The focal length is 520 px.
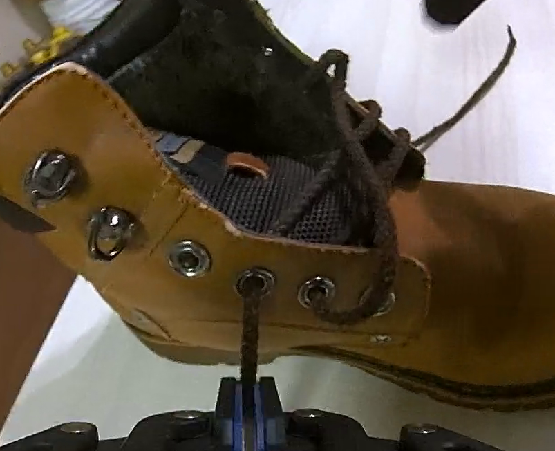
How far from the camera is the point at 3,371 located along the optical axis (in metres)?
1.217

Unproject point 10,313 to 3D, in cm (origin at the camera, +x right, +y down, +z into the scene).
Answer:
(-76.7, 24.5, 134.9)

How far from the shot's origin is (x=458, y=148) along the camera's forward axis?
0.330 metres

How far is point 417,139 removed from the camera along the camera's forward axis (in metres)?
0.345

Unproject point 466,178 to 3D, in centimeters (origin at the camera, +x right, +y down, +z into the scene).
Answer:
(11.8, -3.1, 31.3)

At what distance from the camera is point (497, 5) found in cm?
43.4

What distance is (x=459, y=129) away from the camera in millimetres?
342

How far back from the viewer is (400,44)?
431 mm

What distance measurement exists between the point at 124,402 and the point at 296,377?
0.097 meters

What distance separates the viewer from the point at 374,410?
23.2cm

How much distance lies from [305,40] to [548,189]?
283 millimetres

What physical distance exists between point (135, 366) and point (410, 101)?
26.7 cm

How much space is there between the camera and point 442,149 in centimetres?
33.4

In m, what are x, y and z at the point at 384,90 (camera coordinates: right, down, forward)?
(0.084, -0.105, 0.393)

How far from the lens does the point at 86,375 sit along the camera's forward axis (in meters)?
0.286
